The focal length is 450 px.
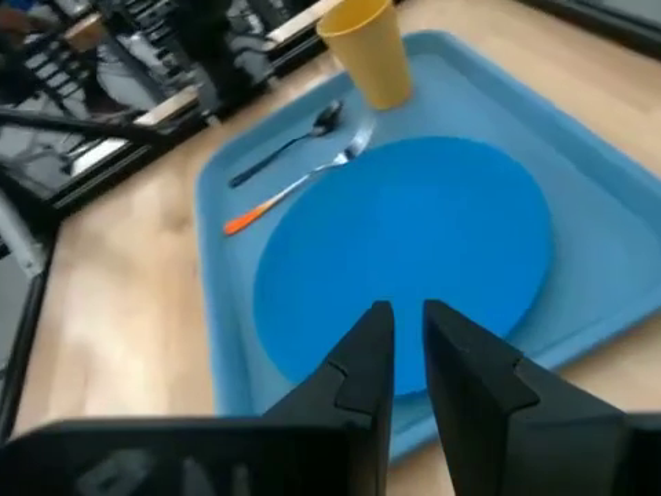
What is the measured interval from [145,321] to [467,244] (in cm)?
34.5

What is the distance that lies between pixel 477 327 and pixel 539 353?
0.217 meters

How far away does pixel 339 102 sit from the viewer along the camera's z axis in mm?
539

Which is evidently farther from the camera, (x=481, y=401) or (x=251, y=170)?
(x=251, y=170)

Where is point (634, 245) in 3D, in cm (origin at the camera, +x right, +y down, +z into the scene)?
(20.5, -0.1, 28.2)

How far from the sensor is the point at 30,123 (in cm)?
64.0

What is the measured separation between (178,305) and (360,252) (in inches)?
8.28

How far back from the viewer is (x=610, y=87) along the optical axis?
0.372 m

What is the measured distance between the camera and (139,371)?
44.6 centimetres

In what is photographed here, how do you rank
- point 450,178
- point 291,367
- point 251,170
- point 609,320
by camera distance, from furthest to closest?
point 251,170 → point 450,178 → point 291,367 → point 609,320

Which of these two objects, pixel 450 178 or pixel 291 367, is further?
pixel 450 178

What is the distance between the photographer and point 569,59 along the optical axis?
0.417m

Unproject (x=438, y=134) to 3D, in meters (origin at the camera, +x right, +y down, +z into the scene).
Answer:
(0.109, -0.114, 0.441)

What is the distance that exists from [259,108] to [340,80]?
0.149 metres

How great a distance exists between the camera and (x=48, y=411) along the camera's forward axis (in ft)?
1.567

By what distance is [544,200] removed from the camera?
1.033 feet

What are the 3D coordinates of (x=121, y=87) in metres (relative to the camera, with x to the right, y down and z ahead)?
(-0.833, -0.645, 1.879)

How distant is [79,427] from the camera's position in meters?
0.035

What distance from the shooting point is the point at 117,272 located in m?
0.574

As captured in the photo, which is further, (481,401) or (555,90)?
(555,90)

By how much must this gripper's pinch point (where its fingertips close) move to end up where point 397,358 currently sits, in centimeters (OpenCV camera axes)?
(2.6, 5.8, 20.1)

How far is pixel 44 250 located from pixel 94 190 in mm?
111

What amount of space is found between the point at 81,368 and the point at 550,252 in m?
0.472

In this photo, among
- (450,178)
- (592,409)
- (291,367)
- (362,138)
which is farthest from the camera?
(362,138)

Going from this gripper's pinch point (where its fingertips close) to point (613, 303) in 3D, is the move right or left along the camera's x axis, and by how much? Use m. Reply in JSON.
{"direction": "right", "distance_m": 0.159}

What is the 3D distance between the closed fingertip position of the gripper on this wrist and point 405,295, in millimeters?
239

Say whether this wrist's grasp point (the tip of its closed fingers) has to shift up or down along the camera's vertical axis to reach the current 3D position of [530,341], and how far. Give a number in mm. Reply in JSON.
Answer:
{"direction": "down", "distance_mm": 42}
